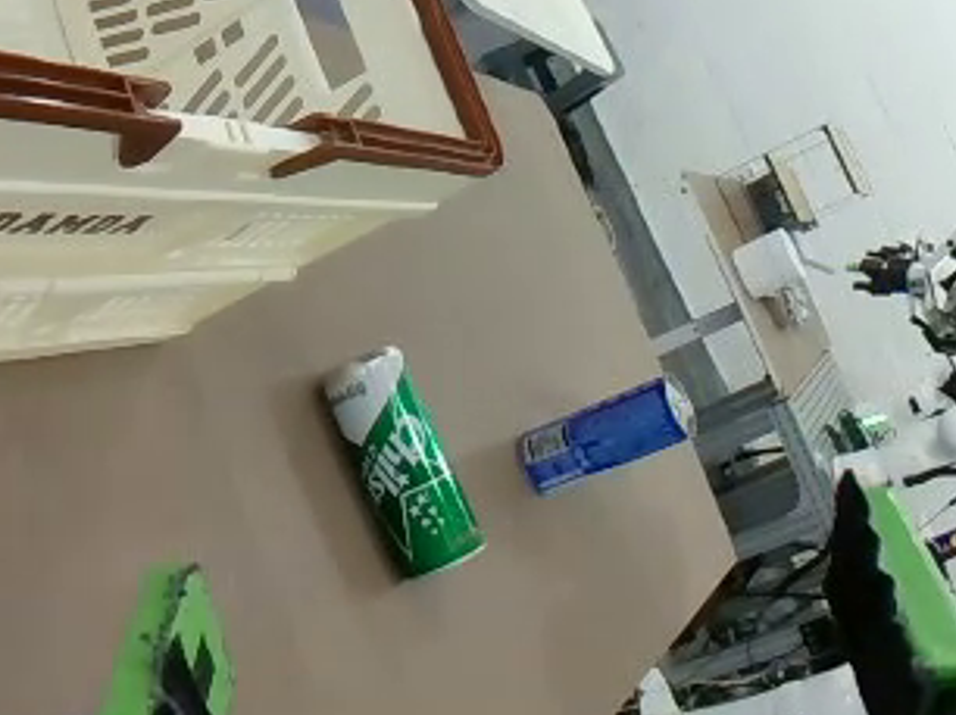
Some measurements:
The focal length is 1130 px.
**To put the green can at pixel (423,513) where the blue can at pixel (645,419) is, should it go right or left in the photo?**
Right.

**With an aperture of 7.9cm, is the gripper too narrow for the green can at pixel (423,513)?**
No.

